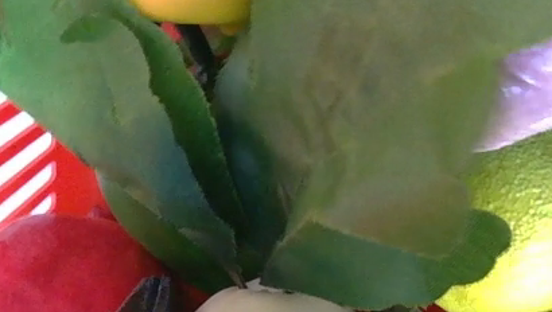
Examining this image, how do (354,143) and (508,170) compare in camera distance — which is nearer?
(354,143)

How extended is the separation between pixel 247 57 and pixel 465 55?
1.52 inches

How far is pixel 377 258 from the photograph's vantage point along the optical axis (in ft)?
0.295

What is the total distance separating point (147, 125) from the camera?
9.8 centimetres

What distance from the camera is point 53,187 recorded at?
200 millimetres

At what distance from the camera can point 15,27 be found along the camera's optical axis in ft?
0.313

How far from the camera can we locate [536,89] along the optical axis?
0.088 m

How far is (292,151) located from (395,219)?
0.022 meters

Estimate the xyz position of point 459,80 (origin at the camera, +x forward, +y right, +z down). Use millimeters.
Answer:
(80, 25, -10)

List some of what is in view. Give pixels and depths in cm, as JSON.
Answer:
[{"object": "red fruit", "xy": [20, 308], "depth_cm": 12.7}]

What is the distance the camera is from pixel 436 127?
0.271 ft

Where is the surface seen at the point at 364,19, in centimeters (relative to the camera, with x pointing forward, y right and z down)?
(8.5, 1.3, -1.9)

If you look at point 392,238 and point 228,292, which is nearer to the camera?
point 392,238

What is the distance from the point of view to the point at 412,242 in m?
0.086

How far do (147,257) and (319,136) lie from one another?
0.203ft

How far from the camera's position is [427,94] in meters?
0.082

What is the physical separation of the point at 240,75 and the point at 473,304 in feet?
0.231
